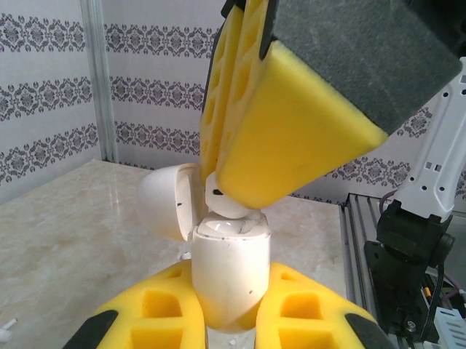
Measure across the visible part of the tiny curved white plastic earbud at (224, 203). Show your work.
Real size ≈ 1.4 cm
Edges: (205, 185), (239, 217)
Size in the image = sqrt((239 - 205)^2 + (217 - 185)^2) = 47 px
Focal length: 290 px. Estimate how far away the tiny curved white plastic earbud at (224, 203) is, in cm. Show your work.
Distance = focal length * real size / size in the image = 290 * 1.4 / 47 = 8.6 cm
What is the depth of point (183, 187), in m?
0.088
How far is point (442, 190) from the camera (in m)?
0.364
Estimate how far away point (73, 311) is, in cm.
38.6
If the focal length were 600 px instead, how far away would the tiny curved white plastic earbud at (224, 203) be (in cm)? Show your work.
Distance = focal length * real size / size in the image = 600 * 1.4 / 47 = 17.9 cm
